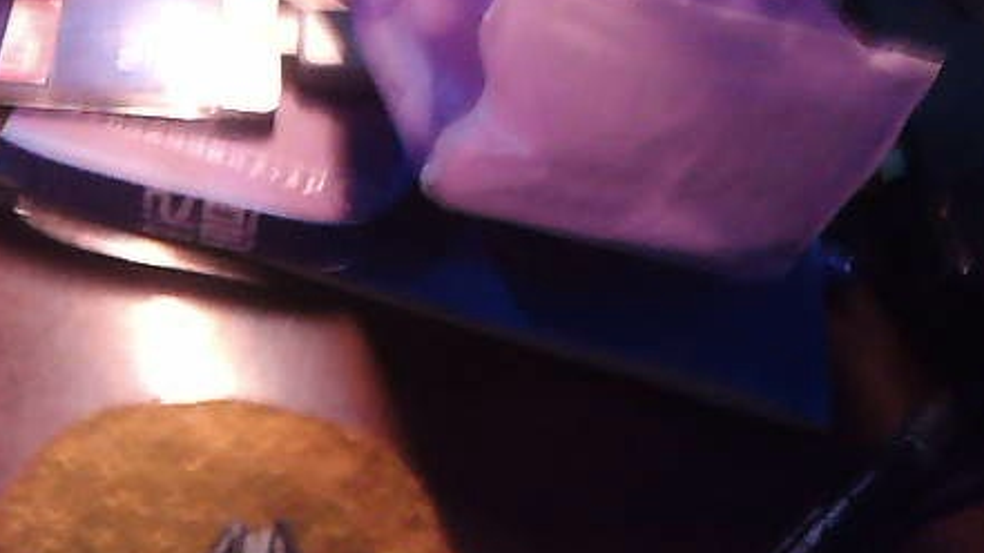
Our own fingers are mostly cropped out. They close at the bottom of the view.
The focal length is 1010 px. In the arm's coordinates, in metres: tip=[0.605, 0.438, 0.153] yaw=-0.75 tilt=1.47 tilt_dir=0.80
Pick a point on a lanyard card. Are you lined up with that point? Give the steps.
Lanyard card: pixel (126, 39)
Going straight down, the gripper lands: below the image
Error right in the image ≈ -0.042 m
Error up in the image ≈ 0.180 m
Image right, in the arm's axes = (cos(yaw), sin(yaw)) = (cos(-0.75), sin(-0.75)) = (0.732, -0.682)
Image up, in the arm's axes = (-sin(yaw), cos(yaw)) = (0.682, 0.732)
Move = error right × image right + error up × image up = -0.042 × (0.732, -0.682) + 0.180 × (0.682, 0.732) = (0.092, 0.160) m
Target = tip + move = (0.605, 0.438) + (0.092, 0.160) = (0.697, 0.598) m
Length of the move = √(0.092² + 0.160²) = 0.185 m
Lined up (within 0.02 m)? 0.185 ≥ 0.02, so no
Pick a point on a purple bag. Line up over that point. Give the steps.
Purple bag: pixel (628, 39)
Going straight down, the gripper lands: below the image
Error right in the image ≈ 0.059 m
Error up in the image ≈ 0.110 m
Image right, in the arm's axes = (cos(yaw), sin(yaw)) = (cos(-0.75), sin(-0.75)) = (0.732, -0.682)
Image up, in the arm's axes = (-sin(yaw), cos(yaw)) = (0.682, 0.732)
Move = error right × image right + error up × image up = 0.059 × (0.732, -0.682) + 0.110 × (0.682, 0.732) = (0.118, 0.040) m
Target = tip + move = (0.605, 0.438) + (0.118, 0.040) = (0.723, 0.478) m
Length of the move = √(0.118² + 0.040²) = 0.125 m
Already lined up (within 0.02 m)? 0.125 ≥ 0.02, so no
